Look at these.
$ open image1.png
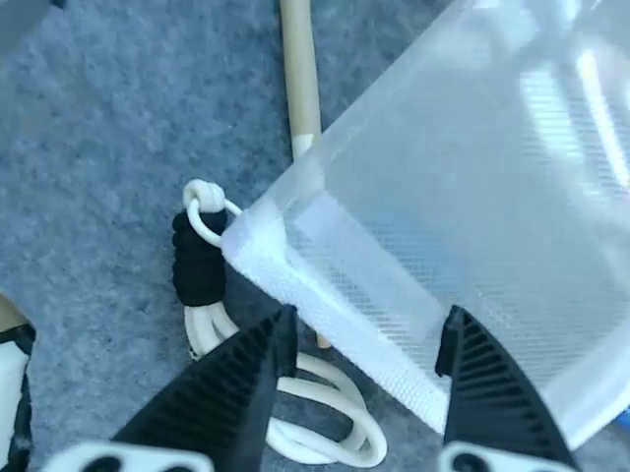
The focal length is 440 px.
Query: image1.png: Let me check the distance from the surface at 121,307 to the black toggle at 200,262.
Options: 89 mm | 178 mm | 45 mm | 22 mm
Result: 45 mm
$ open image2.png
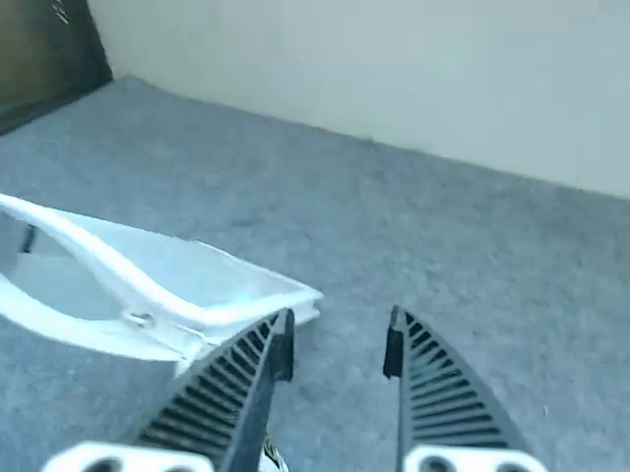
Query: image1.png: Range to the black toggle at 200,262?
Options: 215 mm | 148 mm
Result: 148 mm
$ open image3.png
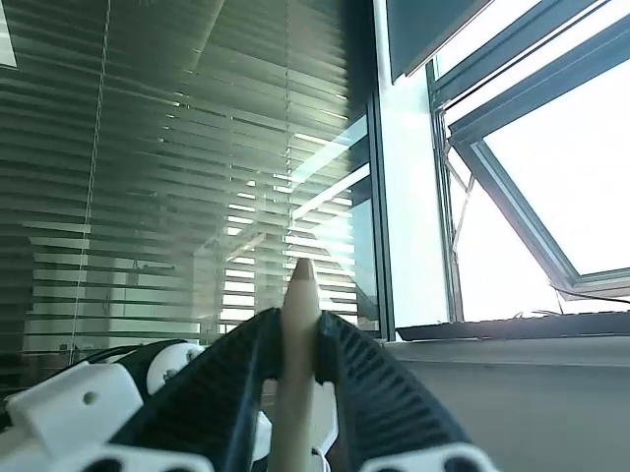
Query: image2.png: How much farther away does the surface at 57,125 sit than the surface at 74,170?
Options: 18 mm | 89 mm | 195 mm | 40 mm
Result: 89 mm
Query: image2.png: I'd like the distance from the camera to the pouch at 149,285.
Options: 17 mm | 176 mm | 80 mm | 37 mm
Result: 176 mm
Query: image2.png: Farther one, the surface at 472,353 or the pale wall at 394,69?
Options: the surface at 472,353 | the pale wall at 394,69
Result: the pale wall at 394,69
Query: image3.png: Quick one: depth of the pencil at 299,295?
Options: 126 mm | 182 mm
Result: 126 mm
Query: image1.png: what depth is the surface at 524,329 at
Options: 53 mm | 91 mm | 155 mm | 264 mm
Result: 155 mm
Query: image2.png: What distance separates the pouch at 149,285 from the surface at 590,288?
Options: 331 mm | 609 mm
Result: 331 mm
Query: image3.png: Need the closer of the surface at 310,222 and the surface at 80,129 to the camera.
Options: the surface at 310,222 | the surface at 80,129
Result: the surface at 80,129
